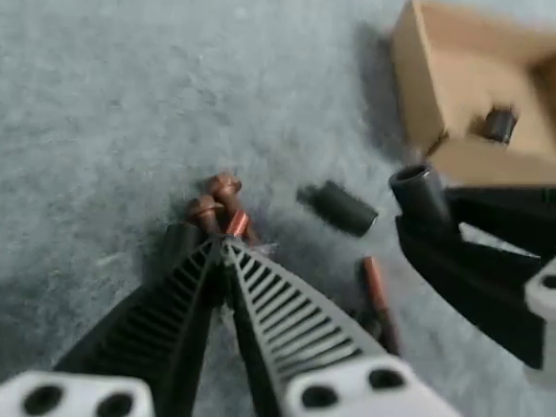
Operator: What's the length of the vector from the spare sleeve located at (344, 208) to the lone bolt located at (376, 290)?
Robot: 4.4cm
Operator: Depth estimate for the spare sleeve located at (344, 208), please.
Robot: 22.9cm
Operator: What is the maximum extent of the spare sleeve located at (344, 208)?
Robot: 3.8cm
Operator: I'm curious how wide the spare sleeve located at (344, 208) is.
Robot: 1.9cm
